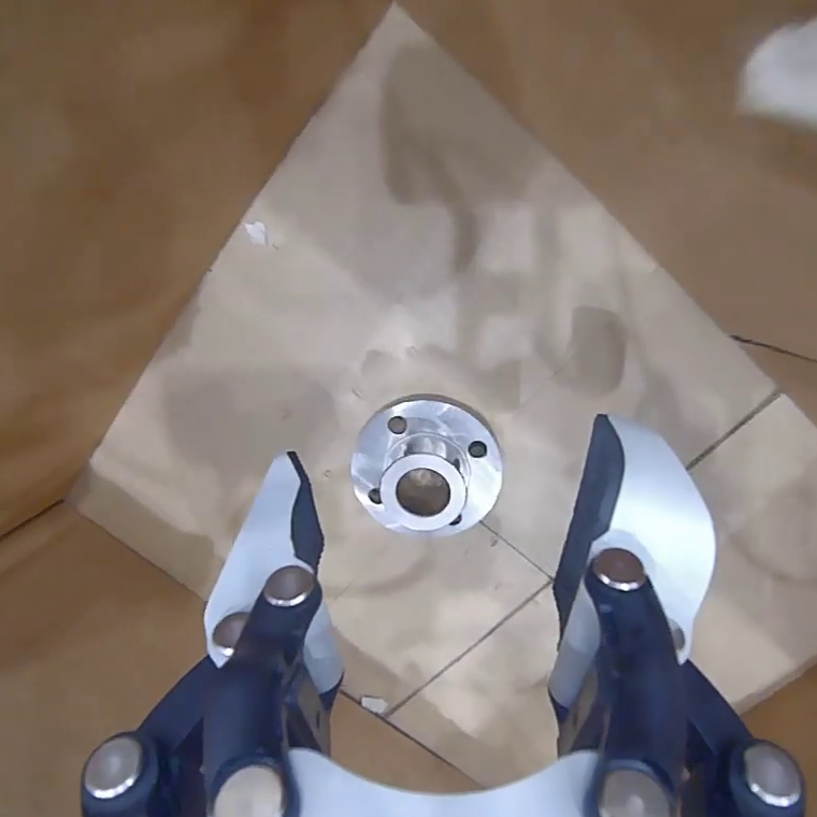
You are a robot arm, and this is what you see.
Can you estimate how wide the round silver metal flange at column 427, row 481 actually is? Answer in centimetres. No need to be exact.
6 cm
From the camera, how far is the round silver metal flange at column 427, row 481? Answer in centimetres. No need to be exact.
19 cm
